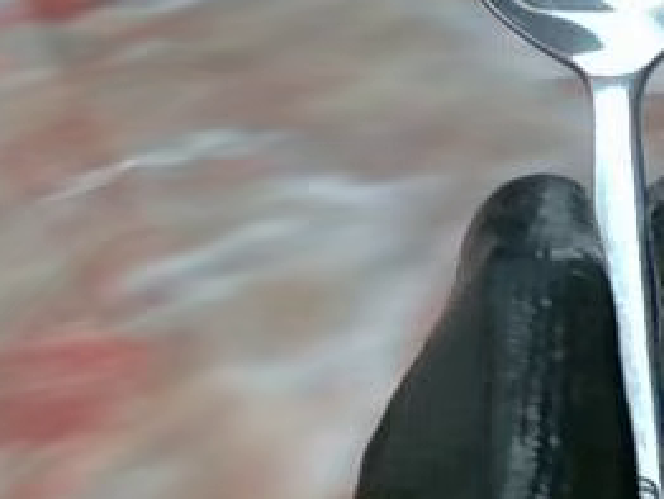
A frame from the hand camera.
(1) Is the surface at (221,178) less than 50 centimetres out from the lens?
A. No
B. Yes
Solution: B. Yes
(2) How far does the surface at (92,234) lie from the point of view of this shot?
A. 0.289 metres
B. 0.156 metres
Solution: A. 0.289 metres
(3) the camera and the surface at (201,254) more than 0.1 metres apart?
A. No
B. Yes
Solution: B. Yes
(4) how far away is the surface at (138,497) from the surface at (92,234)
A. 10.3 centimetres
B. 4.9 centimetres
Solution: A. 10.3 centimetres
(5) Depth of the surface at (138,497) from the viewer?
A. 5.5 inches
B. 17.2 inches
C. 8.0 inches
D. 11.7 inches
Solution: C. 8.0 inches
